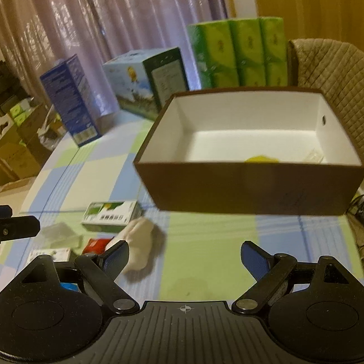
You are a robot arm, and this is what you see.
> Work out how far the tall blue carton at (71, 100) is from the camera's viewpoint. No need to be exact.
The tall blue carton at (71, 100) sits about 52 cm away.
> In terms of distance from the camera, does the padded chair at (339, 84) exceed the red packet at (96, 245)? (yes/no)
Yes
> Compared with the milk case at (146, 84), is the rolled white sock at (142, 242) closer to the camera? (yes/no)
Yes
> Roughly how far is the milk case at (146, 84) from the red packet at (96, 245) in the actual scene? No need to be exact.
Looks like 41 cm.
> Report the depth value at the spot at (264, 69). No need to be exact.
The depth is 47 cm.
